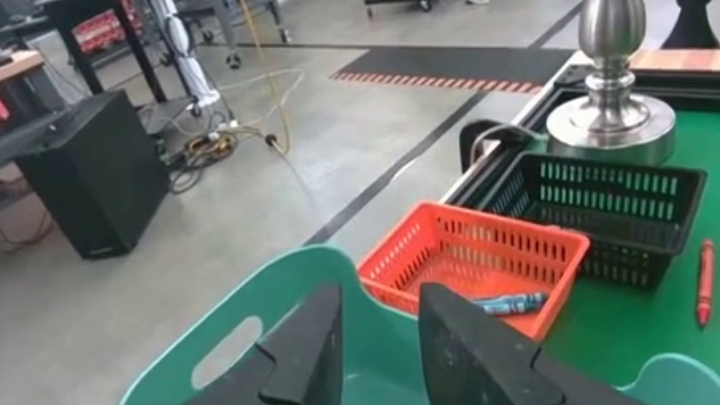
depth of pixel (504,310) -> Approximately 1.4 feet.
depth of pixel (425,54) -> Approximately 11.3 feet.
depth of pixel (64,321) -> Approximately 6.5 feet.
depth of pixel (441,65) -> Approximately 10.6 feet.
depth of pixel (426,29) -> Approximately 12.6 feet.
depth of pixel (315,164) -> Approximately 8.5 feet.
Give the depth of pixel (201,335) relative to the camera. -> Approximately 1.1 feet.
